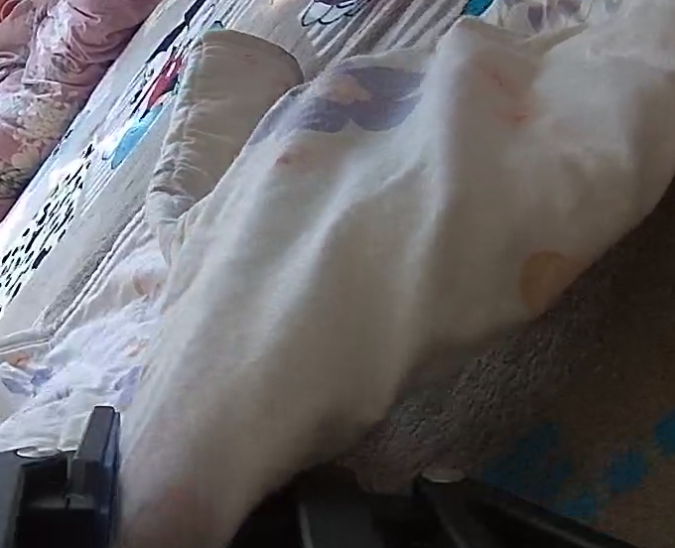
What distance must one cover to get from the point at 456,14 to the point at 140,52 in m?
0.936

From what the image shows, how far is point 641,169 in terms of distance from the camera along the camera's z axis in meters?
0.107

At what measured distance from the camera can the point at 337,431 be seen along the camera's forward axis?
0.307 feet

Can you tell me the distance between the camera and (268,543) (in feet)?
0.301

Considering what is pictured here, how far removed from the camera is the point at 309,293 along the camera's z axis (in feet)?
0.317

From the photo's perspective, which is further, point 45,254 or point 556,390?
point 45,254

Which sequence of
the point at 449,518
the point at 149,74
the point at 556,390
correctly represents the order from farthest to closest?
1. the point at 149,74
2. the point at 556,390
3. the point at 449,518

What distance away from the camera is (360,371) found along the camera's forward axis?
0.095 m

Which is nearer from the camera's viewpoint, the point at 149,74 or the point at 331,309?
the point at 331,309

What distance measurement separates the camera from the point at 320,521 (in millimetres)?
81

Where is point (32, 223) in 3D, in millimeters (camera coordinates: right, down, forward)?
(-442, -73, 1010)

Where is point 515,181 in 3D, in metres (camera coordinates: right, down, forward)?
(0.026, -0.013, 0.104)

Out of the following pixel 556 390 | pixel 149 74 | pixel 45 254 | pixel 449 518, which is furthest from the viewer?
pixel 149 74

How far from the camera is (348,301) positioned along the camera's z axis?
0.097 meters

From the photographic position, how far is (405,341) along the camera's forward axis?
0.097m

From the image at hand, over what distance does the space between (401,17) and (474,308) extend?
282 millimetres

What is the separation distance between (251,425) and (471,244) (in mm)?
38

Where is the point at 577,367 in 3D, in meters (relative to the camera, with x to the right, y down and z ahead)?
(0.055, 0.021, 0.160)

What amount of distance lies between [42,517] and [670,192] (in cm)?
15.0

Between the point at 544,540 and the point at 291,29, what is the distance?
466mm

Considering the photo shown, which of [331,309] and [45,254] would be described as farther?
[45,254]

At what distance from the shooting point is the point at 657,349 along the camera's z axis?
146mm

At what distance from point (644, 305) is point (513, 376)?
3.7 centimetres
